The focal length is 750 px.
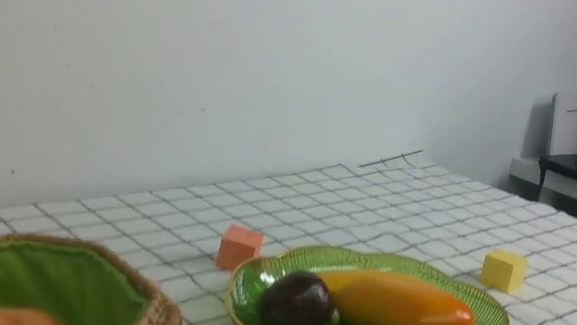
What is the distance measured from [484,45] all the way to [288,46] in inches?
16.43

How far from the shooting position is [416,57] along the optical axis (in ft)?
3.949

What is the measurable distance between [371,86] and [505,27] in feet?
1.004

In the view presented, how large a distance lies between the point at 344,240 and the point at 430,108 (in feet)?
1.484

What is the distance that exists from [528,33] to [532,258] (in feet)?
1.896

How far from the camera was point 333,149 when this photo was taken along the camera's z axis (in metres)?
1.167

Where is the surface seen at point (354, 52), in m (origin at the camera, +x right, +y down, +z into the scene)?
(0.097, -0.162, 1.122)

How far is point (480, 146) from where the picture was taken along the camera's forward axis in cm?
138.9

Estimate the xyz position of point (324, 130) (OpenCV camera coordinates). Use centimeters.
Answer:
(5.4, -4.8, 114.2)

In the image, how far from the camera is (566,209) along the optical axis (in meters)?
1.391

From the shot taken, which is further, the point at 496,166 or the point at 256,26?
the point at 496,166

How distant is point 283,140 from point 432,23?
0.314m

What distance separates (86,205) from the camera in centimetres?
89.5

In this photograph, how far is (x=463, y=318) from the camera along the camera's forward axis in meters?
0.595

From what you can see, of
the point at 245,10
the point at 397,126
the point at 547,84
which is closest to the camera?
the point at 245,10

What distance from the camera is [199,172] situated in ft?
3.378

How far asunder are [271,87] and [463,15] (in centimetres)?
38.2

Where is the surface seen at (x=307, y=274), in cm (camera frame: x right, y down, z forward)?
(1.6, 9.3, 61.6)

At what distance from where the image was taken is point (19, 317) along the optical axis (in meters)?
0.409

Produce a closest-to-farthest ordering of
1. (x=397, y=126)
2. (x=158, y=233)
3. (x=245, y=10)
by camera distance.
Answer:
1. (x=158, y=233)
2. (x=245, y=10)
3. (x=397, y=126)

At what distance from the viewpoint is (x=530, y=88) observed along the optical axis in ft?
4.680

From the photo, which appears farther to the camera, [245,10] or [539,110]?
[539,110]

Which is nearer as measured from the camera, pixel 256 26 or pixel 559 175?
pixel 256 26
